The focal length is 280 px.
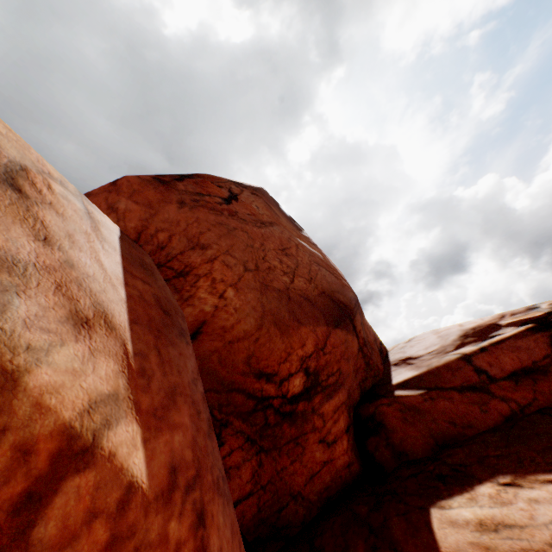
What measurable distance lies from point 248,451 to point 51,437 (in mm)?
6343

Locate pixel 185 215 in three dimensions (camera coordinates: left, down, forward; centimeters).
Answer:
(250, -169, 766)

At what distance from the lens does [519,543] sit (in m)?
4.73

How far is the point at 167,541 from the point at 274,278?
677cm

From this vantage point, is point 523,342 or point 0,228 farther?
point 523,342

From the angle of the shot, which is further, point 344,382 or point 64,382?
point 344,382

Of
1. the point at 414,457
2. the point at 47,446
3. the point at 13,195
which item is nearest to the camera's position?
the point at 47,446

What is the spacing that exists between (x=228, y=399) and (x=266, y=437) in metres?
1.41

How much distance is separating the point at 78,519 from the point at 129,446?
498 millimetres

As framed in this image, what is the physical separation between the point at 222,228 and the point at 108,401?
6515mm

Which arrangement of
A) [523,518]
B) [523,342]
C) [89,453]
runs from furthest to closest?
[523,342]
[523,518]
[89,453]

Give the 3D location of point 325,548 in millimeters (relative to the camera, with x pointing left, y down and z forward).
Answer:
(-1078, 5916, 6000)

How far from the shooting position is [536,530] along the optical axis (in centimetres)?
487

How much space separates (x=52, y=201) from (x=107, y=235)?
2.57ft

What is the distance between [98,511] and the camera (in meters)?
1.65

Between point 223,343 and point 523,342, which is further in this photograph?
point 523,342

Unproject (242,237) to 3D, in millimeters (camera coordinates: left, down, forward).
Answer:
(1032, -1193, 8578)

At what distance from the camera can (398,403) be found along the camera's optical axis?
8461 millimetres

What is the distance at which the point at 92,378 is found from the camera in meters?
1.97

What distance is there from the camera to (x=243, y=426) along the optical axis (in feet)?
22.6

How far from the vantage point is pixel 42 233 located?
2135mm

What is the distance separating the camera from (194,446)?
2.98m

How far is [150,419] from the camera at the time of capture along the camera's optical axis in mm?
2418
